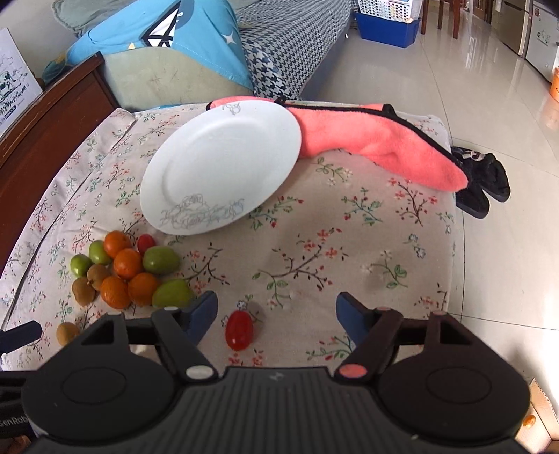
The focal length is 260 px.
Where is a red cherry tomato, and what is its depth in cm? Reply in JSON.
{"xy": [239, 331], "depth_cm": 18.2}
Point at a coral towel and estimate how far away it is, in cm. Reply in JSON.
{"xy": [371, 131], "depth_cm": 23.7}
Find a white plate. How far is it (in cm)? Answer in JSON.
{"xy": [230, 158], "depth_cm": 29.4}
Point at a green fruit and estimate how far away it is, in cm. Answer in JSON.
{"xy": [160, 259], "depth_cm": 22.1}
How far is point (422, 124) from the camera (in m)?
0.29
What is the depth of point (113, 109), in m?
0.46
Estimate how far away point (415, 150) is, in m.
0.21
